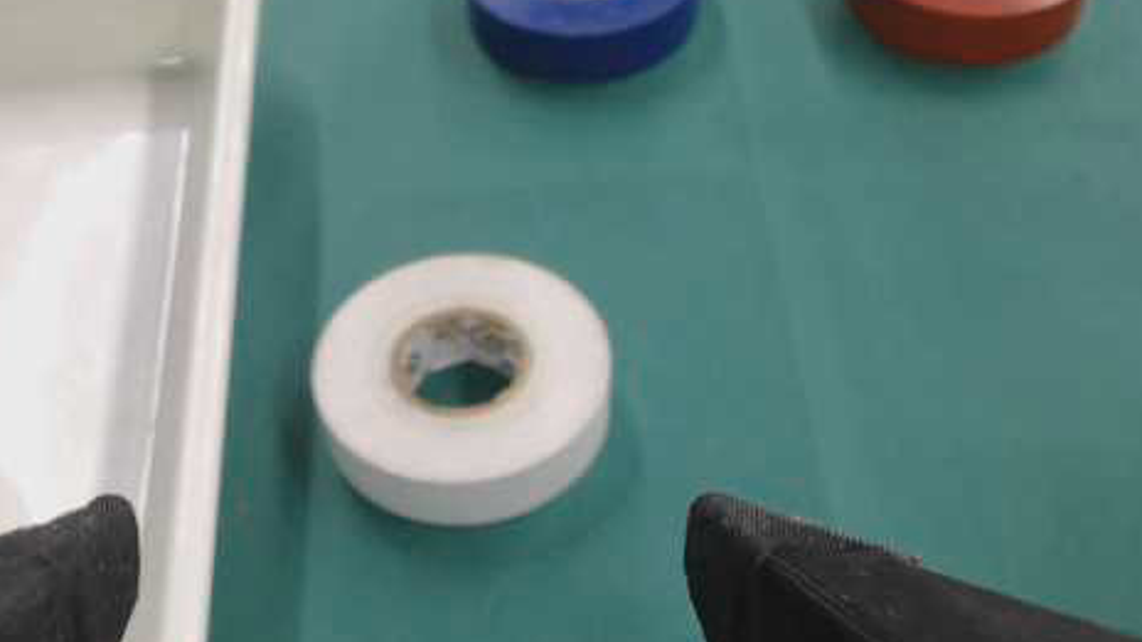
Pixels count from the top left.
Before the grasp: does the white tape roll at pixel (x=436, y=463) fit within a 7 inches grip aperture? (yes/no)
yes
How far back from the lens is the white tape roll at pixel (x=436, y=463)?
Close to 14.9 inches.
